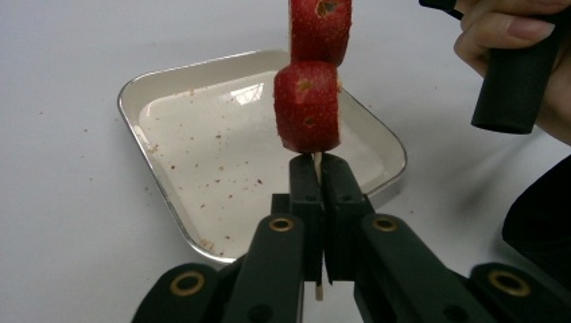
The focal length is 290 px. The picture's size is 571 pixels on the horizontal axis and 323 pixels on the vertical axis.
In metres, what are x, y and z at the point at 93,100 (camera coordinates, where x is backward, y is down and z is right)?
(-0.199, -0.042, -0.131)

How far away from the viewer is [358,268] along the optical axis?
0.073 m

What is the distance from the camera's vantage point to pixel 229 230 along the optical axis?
0.500 ft

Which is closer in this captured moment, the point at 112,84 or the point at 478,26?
the point at 478,26

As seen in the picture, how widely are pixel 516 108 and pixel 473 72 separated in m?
0.236

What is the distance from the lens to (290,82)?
8.3 centimetres

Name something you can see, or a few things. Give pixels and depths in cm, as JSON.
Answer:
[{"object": "shallow white tray", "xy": [167, 101], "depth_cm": 20.6}, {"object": "thin wooden skewer", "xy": [317, 160], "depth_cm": 9.5}]

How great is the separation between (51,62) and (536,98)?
30.7 cm

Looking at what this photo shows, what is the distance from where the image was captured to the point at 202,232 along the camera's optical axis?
149mm

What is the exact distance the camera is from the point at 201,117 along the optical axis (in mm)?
202

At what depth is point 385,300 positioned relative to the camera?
6.2 cm

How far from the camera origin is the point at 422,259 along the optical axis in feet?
0.189

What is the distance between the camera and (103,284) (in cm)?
12.8

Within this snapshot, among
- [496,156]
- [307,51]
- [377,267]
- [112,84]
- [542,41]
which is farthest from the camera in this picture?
[496,156]

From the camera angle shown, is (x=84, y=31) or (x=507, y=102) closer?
(x=507, y=102)

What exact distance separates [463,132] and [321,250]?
0.761 ft

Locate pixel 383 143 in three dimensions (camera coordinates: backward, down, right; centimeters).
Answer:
(-20.6, -1.2, 7.0)

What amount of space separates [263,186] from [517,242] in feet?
0.486
